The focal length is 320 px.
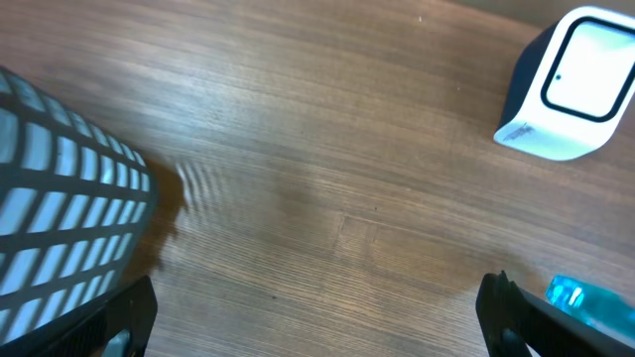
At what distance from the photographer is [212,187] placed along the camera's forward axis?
1.162 ft

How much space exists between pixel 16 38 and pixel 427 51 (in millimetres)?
484

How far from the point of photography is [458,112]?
1.200 ft

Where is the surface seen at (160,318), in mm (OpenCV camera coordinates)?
(-166, 147, 336)

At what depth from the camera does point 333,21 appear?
38.0 centimetres

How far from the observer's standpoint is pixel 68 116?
0.20m

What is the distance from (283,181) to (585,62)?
0.31m

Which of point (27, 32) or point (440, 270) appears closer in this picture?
point (440, 270)

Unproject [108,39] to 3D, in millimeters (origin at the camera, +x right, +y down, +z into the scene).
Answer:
(-247, -166, 377)

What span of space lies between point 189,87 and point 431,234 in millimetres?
318

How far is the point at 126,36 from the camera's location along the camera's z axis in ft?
1.24

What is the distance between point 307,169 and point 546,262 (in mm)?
278

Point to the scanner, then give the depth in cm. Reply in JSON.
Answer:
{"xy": [570, 84], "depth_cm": 29.4}

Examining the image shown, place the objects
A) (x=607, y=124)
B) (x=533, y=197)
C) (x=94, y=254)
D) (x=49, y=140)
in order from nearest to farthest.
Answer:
1. (x=49, y=140)
2. (x=94, y=254)
3. (x=607, y=124)
4. (x=533, y=197)

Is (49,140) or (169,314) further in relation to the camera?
(169,314)

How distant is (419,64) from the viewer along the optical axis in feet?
1.22

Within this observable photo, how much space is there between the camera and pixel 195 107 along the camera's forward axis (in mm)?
366

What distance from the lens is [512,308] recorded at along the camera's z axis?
0.259ft
